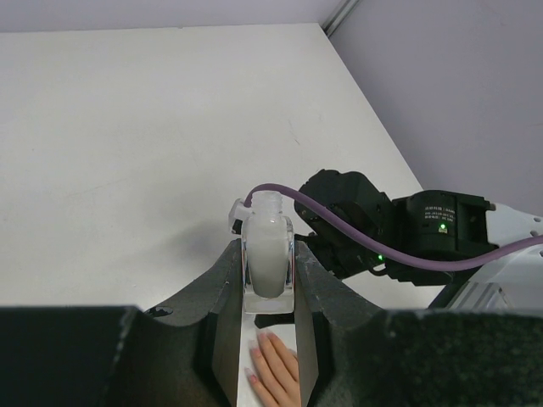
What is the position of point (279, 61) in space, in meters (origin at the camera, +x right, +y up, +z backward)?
(0.014, 0.315, -0.709)

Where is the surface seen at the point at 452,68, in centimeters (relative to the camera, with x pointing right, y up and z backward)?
(38.7, 30.4, -71.1)

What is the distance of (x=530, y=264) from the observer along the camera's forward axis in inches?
10.81

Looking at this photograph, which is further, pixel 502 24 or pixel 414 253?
pixel 502 24

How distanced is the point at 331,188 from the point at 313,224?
37mm

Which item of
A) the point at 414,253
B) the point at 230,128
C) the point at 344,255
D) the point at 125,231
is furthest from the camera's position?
the point at 230,128

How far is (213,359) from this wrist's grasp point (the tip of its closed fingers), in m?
0.08

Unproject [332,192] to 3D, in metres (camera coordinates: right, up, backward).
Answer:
(0.052, 0.014, -0.297)

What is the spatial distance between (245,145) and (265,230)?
18.80 inches

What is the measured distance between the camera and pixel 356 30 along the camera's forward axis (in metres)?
0.83

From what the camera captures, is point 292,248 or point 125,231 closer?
point 292,248

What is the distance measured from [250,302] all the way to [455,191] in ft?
2.66

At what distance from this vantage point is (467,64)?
68.8cm

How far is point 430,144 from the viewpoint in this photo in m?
0.80

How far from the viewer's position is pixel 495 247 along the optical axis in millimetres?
277

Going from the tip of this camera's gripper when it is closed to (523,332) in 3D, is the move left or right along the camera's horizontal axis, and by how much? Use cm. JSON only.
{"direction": "right", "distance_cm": 2.6}

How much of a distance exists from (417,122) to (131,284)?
0.72 meters

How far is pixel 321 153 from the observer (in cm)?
67.0

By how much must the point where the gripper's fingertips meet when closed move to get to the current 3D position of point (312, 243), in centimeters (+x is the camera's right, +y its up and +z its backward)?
(4.4, -2.1, -21.1)

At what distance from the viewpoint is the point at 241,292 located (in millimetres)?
120

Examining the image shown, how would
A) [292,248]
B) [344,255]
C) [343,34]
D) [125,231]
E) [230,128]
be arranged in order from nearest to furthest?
1. [292,248]
2. [344,255]
3. [125,231]
4. [230,128]
5. [343,34]

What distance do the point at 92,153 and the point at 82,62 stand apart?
0.15 m

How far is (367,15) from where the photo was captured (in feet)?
2.61

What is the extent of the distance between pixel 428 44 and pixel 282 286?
79.0 centimetres

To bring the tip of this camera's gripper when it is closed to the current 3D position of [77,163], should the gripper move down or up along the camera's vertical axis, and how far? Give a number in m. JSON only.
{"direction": "up", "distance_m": 0.077}

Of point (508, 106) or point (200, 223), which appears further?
point (508, 106)

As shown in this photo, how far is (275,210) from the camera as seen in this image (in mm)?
129
